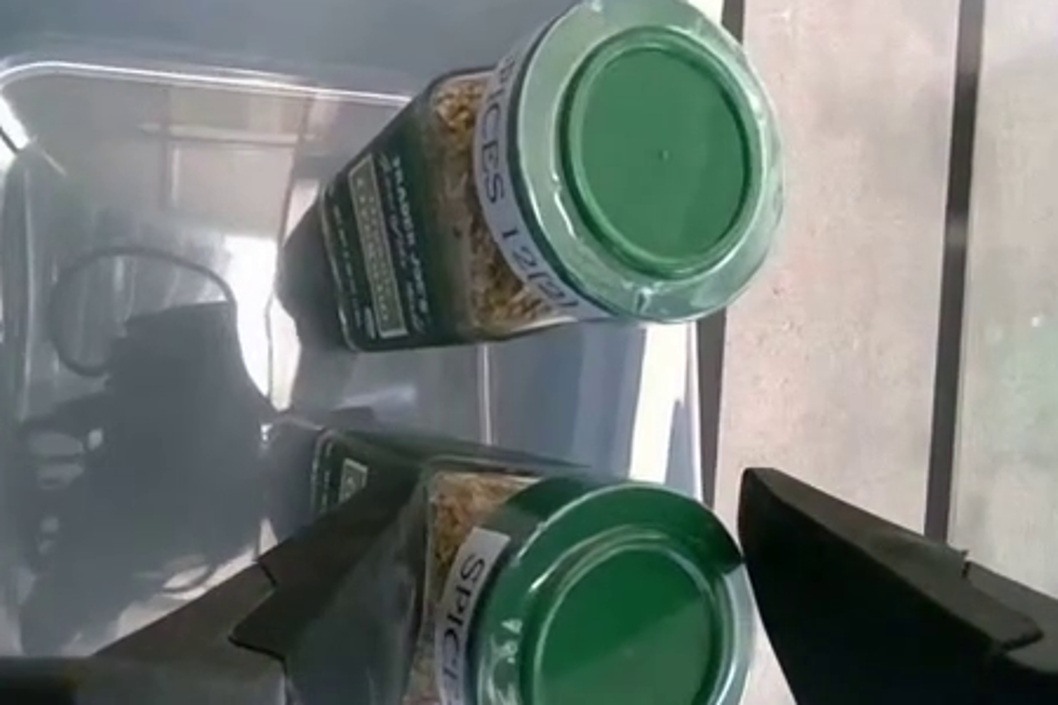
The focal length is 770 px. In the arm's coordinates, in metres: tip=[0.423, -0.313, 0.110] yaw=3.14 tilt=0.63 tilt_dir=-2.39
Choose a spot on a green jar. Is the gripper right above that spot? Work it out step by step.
Green jar: pixel (567, 623)
Going straight down, the gripper lands at: (593, 504)
Gap right in the picture ≈ -0.014 m
Gap up in the picture ≈ -0.011 m
Picture right, in the arm's axes = (cos(yaw), sin(yaw)) = (cos(3.14), sin(3.14)) = (-1.000, 0.002)
Picture up, in the arm's axes = (-sin(yaw), cos(yaw)) = (-0.002, -1.000)
Move = gap right × picture right + gap up × picture up = -0.014 × (-1.000, 0.002) + (-0.011) × (-0.002, -1.000) = (0.014, 0.011) m
Target = tip + move = (0.423, -0.313) + (0.014, 0.011) = (0.437, -0.302) m
Length of the move = √(0.014² + 0.011²) = 0.018 m
Lined up (within 0.02 m)? 0.018 < 0.02, so yes
